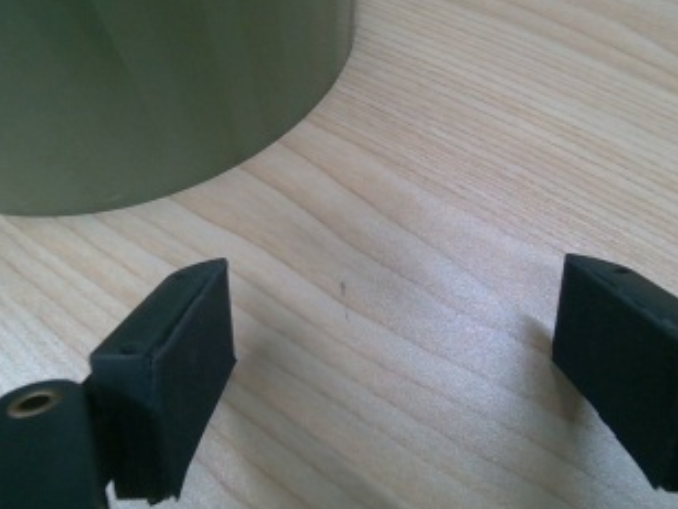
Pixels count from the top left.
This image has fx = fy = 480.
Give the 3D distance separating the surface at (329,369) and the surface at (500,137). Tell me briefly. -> About 81 millimeters apart.
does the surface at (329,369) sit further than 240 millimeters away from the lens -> No.
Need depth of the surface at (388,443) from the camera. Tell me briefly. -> About 95 millimeters from the camera.
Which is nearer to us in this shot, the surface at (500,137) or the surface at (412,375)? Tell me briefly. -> The surface at (412,375), it seems.
